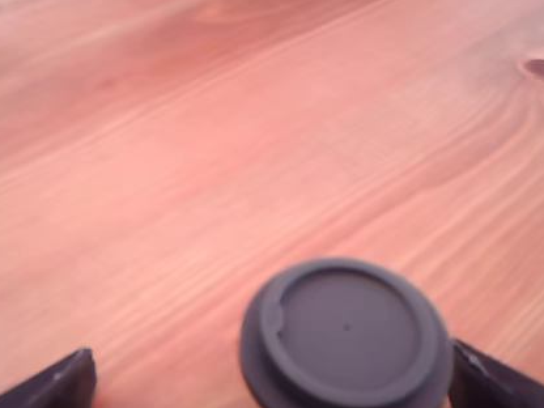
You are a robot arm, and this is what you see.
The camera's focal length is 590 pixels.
nearer the camera? pixel (177, 9) or the black coffee capsule at (345, 360)
Tell me briefly.
The black coffee capsule at (345, 360), it seems.
nearer the camera? pixel (344, 233) or pixel (319, 30)
Tell me briefly.
Pixel (344, 233), it seems.
nearer the camera? pixel (336, 187) or pixel (171, 279)
Tell me briefly.
Pixel (171, 279), it seems.
nearer the camera? pixel (527, 165) or pixel (332, 353)
Tell me briefly.
Pixel (332, 353), it seems.
